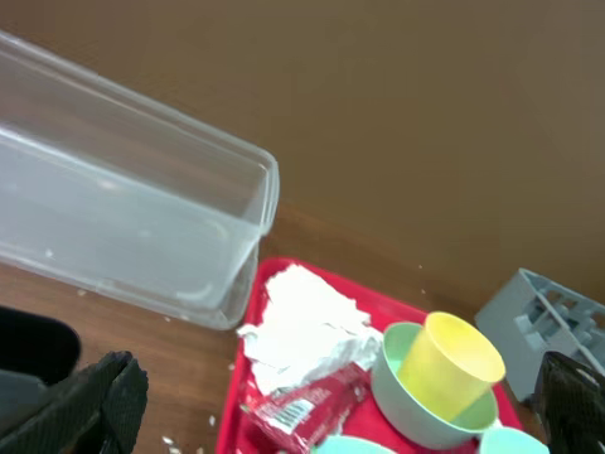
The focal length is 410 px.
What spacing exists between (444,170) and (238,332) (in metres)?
0.421

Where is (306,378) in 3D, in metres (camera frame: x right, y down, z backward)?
(0.004, 0.124, -0.334)

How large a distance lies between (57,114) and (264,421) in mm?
381

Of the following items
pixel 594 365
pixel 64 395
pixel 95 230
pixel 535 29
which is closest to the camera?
pixel 64 395

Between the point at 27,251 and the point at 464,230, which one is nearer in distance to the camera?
the point at 27,251

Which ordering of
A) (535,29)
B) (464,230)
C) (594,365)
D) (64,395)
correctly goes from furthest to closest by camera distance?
(464,230), (535,29), (594,365), (64,395)

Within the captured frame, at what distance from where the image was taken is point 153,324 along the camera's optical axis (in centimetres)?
33.7

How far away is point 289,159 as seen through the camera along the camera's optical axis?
0.604 meters

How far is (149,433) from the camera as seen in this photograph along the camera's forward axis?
0.864 feet

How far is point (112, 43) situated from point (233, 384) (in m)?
0.457

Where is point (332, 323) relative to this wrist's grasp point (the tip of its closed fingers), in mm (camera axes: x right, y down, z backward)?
(22, 62, -313)

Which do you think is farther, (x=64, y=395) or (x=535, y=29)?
(x=535, y=29)

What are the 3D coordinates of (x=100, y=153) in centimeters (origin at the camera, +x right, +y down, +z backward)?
(-22.1, -8.1, -47.1)

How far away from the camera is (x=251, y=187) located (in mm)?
480

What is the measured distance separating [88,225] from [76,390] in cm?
28.0

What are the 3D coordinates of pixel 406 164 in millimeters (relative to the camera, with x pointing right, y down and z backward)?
(157, -94, -605)

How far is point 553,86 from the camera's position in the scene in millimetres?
551

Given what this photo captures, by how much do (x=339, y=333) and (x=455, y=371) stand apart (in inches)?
4.84

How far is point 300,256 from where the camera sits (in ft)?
1.720

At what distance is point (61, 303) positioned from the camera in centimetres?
31.7

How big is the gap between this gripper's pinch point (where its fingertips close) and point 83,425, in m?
0.051

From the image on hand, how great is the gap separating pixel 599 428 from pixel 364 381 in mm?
317

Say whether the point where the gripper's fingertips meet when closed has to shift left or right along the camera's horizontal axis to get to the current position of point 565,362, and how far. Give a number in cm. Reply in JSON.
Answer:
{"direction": "right", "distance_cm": 4.7}

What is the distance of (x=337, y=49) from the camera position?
0.533 meters

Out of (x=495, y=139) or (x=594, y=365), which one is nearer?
(x=594, y=365)

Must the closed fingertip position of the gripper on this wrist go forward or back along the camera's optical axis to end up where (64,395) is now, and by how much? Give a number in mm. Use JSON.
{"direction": "back", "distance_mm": 20}

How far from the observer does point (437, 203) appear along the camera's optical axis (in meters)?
0.636
